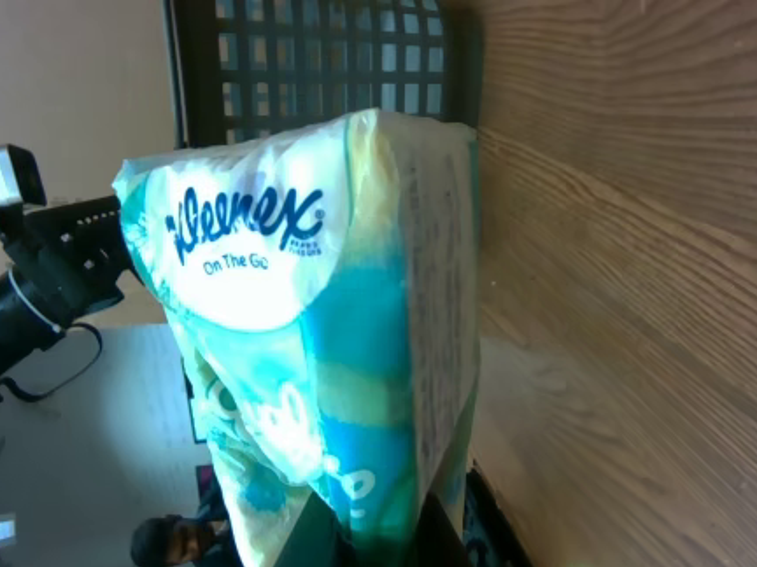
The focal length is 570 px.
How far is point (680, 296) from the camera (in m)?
0.330
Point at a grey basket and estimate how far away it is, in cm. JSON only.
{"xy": [282, 62], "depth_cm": 46.4}
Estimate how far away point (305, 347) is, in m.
0.073
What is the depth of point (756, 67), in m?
0.270
